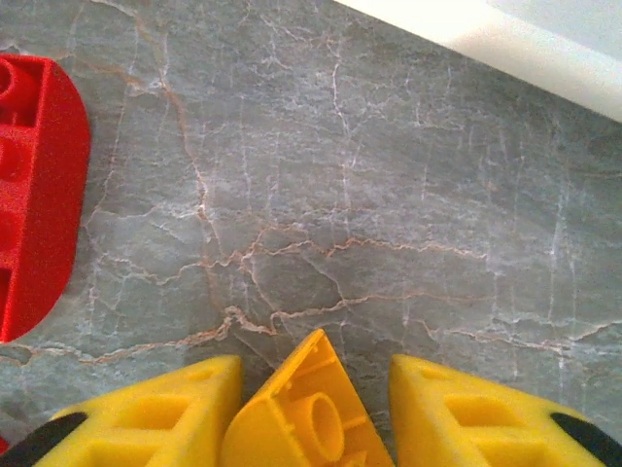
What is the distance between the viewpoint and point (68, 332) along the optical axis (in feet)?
0.328

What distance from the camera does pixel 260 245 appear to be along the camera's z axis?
3.96 inches

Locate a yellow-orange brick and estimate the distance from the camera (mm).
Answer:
[302,409], 67 mm

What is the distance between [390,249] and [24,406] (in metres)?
0.105

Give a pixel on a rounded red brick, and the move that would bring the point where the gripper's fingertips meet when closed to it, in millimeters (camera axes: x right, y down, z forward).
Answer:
(28, 195), offset (-63, -43, -11)

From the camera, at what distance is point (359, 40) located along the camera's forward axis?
0.103 m

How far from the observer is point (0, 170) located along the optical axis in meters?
0.081

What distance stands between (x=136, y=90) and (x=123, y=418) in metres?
0.081

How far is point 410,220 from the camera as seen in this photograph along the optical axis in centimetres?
10.0

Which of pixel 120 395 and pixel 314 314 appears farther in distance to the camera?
pixel 314 314

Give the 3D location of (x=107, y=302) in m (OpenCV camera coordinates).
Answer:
(-0.055, 0.019, 0.100)

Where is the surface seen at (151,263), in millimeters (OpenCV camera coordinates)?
(-44, 9, 101)

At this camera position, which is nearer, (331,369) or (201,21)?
(331,369)

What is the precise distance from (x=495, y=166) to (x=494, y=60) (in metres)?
0.033

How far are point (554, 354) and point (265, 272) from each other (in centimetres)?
7.9

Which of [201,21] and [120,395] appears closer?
[120,395]

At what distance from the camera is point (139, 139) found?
0.335ft

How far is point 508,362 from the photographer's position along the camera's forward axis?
99mm

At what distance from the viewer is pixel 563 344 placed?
9.9 centimetres
